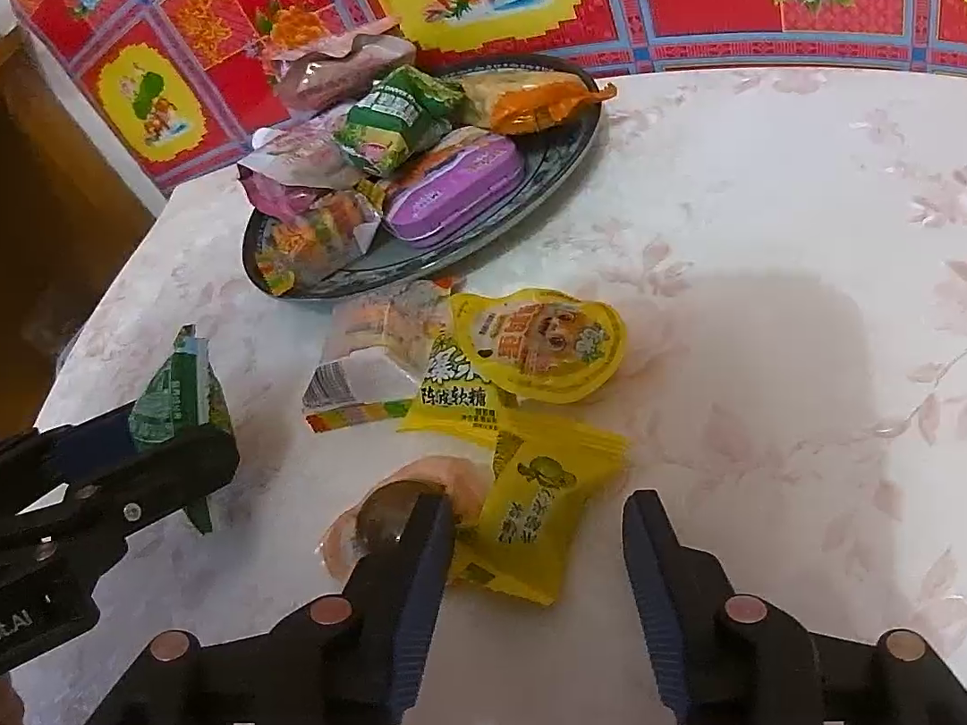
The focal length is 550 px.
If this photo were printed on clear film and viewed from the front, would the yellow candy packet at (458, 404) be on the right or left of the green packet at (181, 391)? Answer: right
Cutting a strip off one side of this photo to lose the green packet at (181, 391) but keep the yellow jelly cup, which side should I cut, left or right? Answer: left
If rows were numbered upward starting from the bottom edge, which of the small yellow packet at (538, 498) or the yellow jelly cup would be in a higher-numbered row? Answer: the yellow jelly cup
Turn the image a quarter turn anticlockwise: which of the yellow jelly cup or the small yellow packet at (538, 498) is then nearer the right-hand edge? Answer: the small yellow packet
